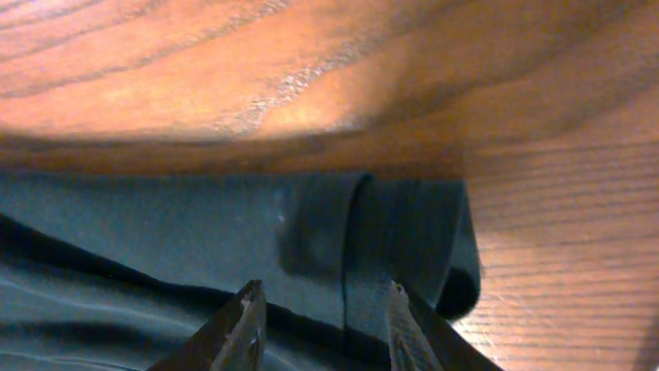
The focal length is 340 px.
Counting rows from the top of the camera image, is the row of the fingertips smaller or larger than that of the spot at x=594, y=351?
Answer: The row number is smaller for the fingertips.
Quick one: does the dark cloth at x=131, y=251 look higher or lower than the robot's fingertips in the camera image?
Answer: The dark cloth at x=131, y=251 is higher in the camera image.
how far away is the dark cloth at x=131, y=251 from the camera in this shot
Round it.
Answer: It's about 15 cm away.
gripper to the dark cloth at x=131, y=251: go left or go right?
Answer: Left, that's it.
